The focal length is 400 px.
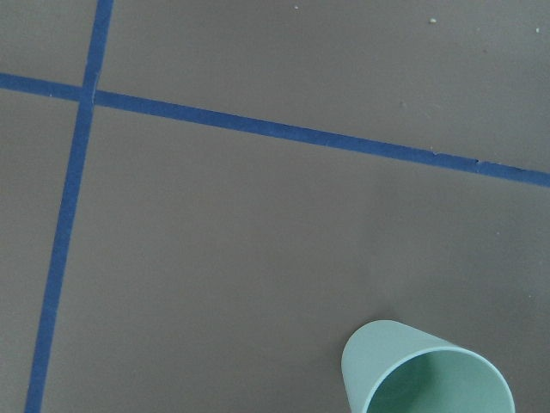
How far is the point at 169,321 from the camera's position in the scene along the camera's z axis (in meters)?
0.252

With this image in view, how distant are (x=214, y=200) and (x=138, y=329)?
94 mm

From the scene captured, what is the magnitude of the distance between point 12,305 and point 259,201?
6.56 inches

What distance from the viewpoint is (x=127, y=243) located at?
24.9cm

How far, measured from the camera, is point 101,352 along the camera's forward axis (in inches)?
9.86

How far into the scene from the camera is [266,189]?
9.95 inches

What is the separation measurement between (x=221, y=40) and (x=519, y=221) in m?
0.226

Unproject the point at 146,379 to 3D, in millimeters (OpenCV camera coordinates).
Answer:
(-82, 109, 253)

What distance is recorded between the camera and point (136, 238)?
0.818 ft

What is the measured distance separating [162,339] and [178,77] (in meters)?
0.164

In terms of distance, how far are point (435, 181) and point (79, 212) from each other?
226 mm

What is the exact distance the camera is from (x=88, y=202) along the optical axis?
0.247 metres

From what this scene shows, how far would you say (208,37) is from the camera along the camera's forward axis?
0.248 meters

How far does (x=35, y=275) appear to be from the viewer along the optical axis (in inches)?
9.75

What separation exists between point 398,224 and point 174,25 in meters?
0.189

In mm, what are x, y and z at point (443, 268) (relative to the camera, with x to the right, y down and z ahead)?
(110, 40, 261)

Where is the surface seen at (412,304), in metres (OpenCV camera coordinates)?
(0.090, 0.063, 0.261)

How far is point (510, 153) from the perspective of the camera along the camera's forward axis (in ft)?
0.856
